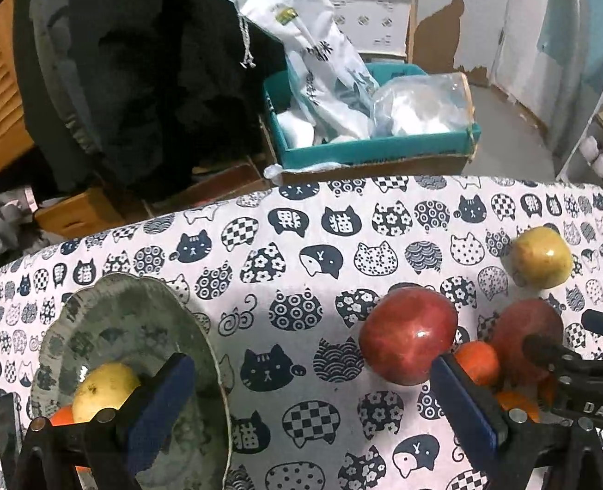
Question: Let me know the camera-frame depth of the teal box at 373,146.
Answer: I'd say 15.1 in.

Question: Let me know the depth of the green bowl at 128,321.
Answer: I'd say 9.5 in.

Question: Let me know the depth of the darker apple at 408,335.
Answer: I'd say 6.0 in.

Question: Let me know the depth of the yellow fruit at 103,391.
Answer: I'd say 5.9 in.

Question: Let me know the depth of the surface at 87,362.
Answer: I'd say 8.8 in.

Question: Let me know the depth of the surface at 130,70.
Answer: I'd say 12.1 in.

